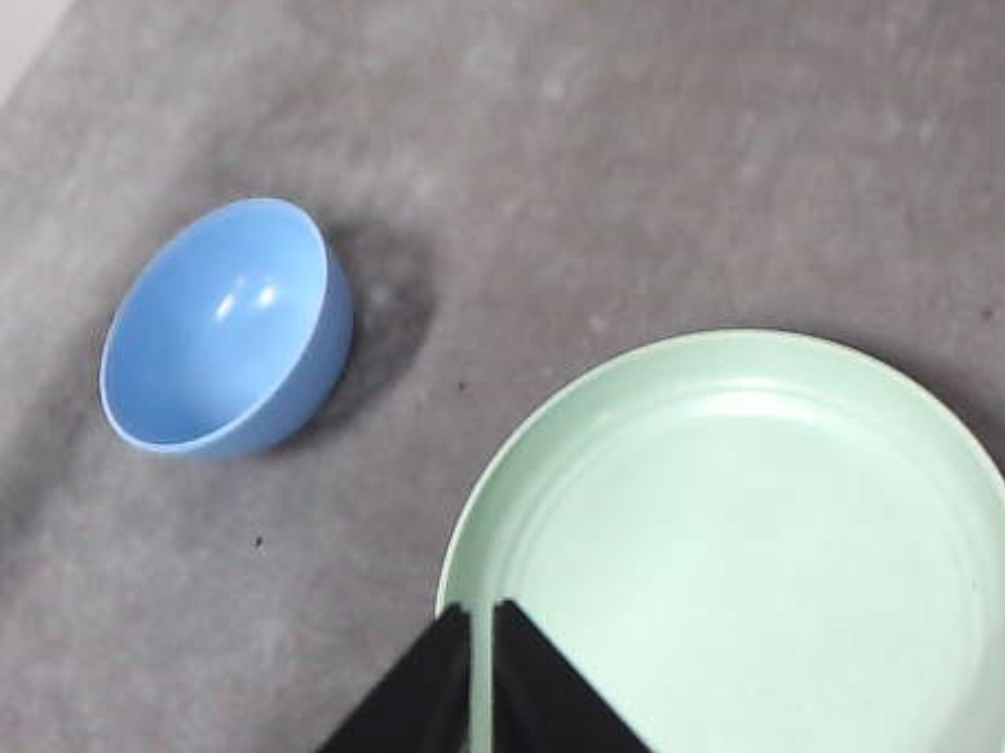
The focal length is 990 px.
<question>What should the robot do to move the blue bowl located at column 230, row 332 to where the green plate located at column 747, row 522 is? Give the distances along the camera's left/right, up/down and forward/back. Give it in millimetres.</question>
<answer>right by 227 mm / down by 79 mm / back by 169 mm</answer>
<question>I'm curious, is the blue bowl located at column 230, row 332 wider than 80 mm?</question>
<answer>yes</answer>
